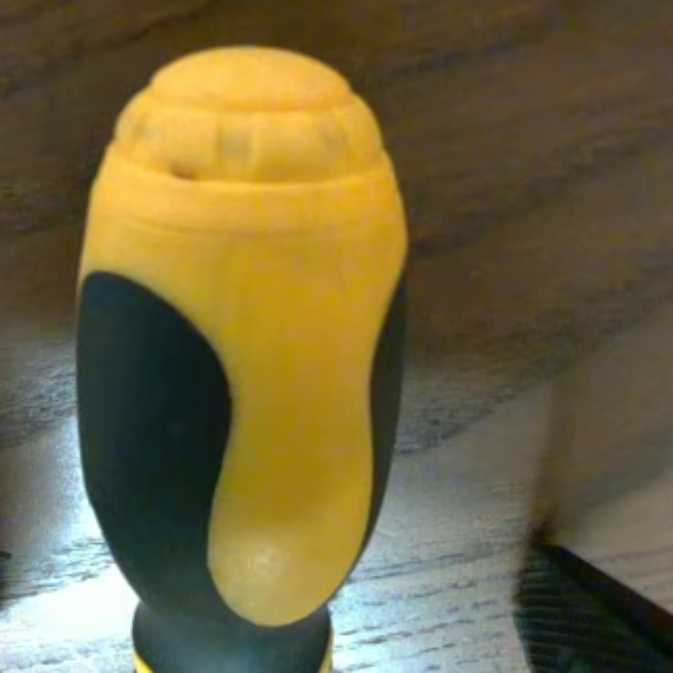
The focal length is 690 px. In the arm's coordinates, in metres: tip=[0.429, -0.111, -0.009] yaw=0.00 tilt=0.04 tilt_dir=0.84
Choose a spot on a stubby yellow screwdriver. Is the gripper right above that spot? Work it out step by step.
Stubby yellow screwdriver: at (245, 306)
Where the gripper would land: (248, 588)
Offset right in the picture: about -0.001 m
Offset up in the picture: about 0.052 m
Picture right, in the arm's axes = (cos(yaw), sin(yaw)) = (cos(0.00), sin(0.00)) = (1.000, 0.000)
Picture up, in the arm's axes = (-sin(yaw), cos(yaw)) = (0.000, 1.000)
Move = offset right * picture right + offset up * picture up = -0.001 * (1.000, 0.000) + 0.052 * (0.000, 1.000) = (-0.001, 0.052) m
Target = tip + move = (0.429, -0.111) + (-0.001, 0.052) = (0.428, -0.059) m
Length of the move = sqrt((-0.001)^2 + 0.052^2) = 0.052 m
Lined up (within 0.02 m)? 0.052 >= 0.02, so no
